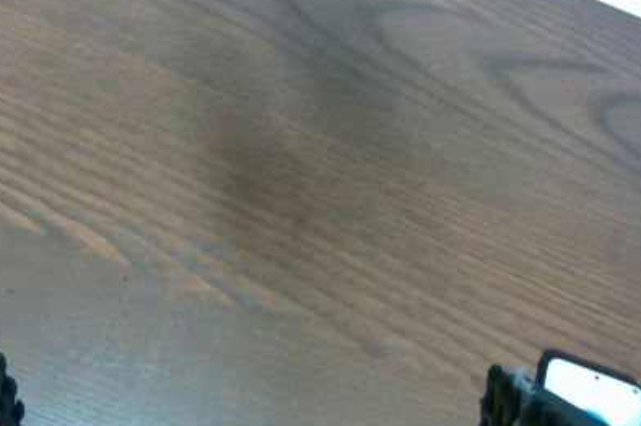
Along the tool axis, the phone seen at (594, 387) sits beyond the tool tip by 198 millimeters.
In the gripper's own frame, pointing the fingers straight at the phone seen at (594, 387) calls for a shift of 232 millimeters right and 188 millimeters down.
